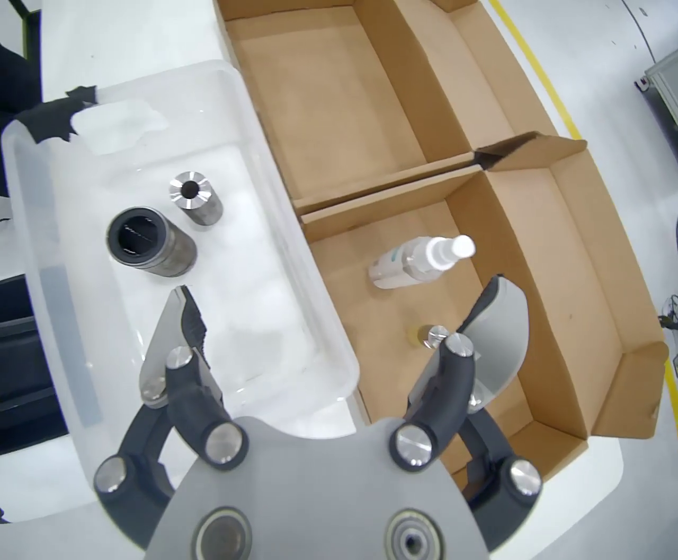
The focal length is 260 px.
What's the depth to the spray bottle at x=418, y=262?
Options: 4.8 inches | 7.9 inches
7.9 inches

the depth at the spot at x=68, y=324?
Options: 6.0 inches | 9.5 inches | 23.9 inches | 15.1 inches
9.5 inches

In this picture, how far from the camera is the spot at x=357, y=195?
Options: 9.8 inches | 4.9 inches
9.8 inches

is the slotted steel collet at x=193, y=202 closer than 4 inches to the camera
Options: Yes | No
No

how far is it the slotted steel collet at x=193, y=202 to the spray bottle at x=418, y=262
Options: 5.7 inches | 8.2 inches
8.2 inches

